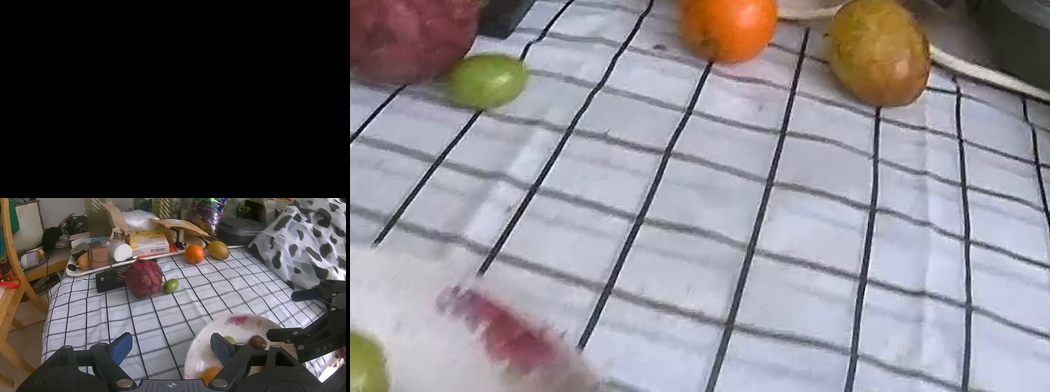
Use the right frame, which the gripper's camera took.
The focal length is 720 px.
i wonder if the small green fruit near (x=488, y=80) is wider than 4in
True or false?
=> false
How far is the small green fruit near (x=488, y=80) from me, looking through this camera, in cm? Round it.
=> 33cm
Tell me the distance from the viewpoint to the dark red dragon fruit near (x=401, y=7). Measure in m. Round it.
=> 0.31m
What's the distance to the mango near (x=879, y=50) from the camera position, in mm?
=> 333mm
